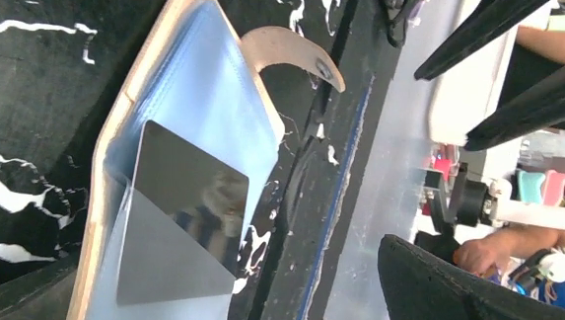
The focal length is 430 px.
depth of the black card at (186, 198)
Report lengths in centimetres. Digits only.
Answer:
14.8
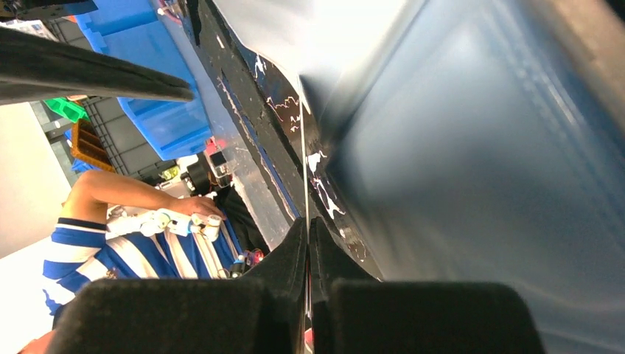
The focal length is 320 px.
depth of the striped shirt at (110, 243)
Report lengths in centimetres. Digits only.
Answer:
90.0
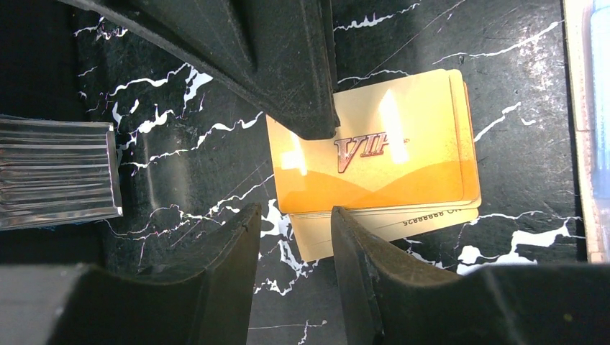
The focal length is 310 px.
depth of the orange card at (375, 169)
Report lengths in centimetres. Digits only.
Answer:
13.9
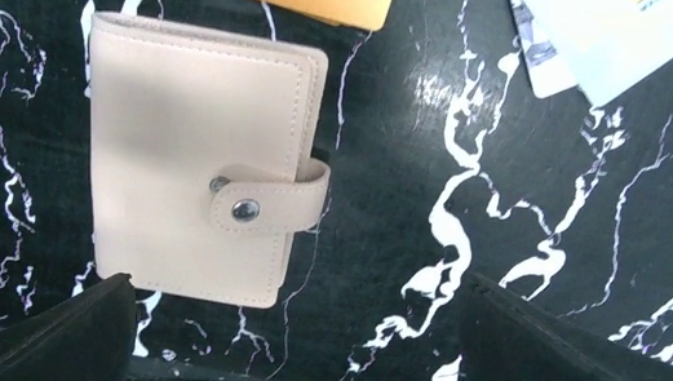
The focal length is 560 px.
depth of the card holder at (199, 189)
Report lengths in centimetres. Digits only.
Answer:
19.9
